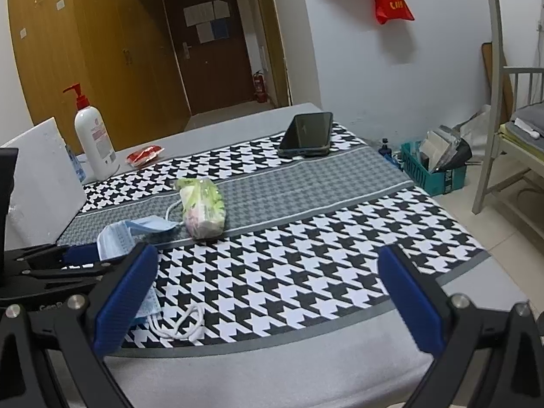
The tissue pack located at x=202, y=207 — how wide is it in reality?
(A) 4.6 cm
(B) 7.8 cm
(A)
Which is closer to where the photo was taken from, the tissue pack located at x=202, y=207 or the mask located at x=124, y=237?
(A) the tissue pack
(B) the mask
(B)
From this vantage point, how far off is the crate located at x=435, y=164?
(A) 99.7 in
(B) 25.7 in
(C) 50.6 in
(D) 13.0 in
(C)
